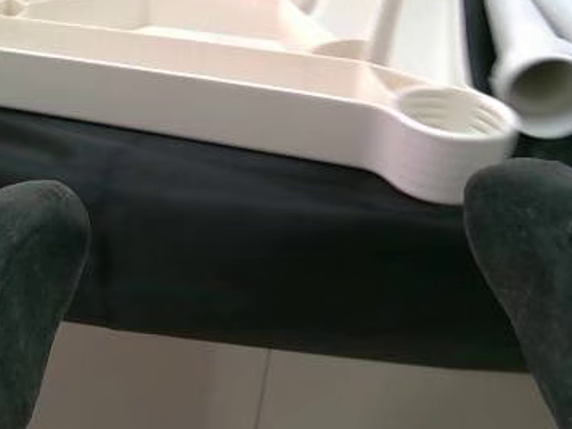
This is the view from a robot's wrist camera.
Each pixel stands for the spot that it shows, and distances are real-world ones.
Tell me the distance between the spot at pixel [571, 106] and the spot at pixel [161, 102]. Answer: 18 centimeters
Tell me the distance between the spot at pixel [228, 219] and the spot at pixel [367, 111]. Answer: 7 centimeters
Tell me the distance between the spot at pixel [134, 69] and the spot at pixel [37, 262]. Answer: 19 centimeters
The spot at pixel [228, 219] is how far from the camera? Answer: 25 centimeters
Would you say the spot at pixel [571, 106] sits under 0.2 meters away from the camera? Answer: no
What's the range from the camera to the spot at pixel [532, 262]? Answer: 9 centimeters
